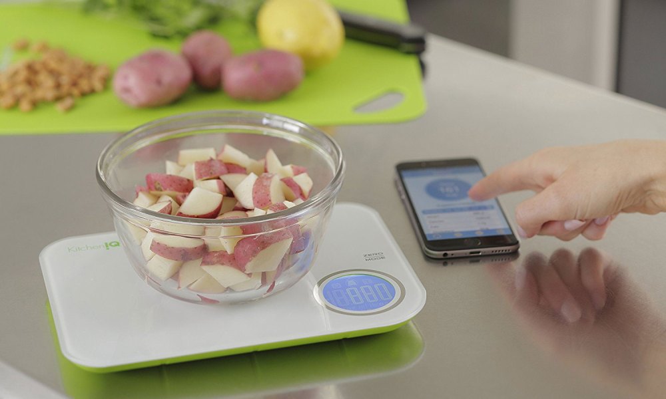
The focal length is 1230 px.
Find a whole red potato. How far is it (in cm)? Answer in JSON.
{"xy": [262, 75], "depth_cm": 106.9}
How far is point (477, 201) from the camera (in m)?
0.898
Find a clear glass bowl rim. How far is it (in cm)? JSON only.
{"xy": [197, 221], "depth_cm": 71.2}
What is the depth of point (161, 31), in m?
1.242
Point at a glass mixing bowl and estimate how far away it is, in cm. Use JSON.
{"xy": [220, 240], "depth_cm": 72.1}
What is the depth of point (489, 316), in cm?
78.4
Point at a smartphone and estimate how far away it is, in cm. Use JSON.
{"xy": [453, 210], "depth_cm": 88.9}
